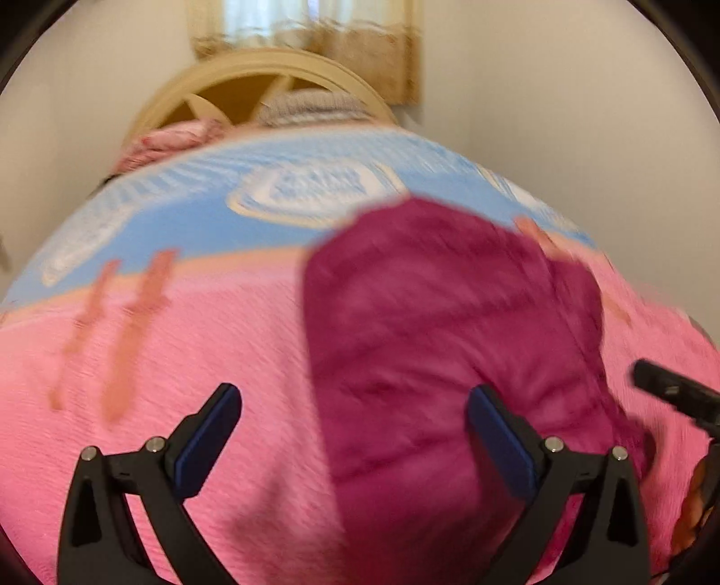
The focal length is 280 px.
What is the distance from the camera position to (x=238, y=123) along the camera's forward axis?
4.197 feet

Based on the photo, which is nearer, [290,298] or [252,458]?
[252,458]

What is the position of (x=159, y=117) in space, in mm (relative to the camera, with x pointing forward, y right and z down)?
(1059, -1170, -1178)

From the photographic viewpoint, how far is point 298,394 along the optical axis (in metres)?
0.199

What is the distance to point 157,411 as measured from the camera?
0.176 meters

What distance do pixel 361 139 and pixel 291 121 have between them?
55.4cm

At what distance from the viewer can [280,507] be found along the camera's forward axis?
13.7 cm

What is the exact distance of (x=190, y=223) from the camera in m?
0.403

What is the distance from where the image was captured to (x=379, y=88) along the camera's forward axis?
132.2 cm

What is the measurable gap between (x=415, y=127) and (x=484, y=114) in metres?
0.523

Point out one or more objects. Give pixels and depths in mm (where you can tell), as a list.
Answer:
- striped pillow (310, 104): 1119 mm
- beige headboard (270, 86): 1166 mm
- magenta puffer jacket (450, 342)

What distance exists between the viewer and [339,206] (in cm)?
43.4

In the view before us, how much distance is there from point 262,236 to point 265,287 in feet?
0.381

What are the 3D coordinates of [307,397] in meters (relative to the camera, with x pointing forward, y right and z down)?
(0.198, -0.034, 0.064)

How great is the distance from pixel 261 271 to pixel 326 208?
18.1cm

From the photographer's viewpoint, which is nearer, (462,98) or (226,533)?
(226,533)

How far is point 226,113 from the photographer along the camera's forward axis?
3.952 ft

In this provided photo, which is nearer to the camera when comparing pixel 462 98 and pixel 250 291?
pixel 250 291
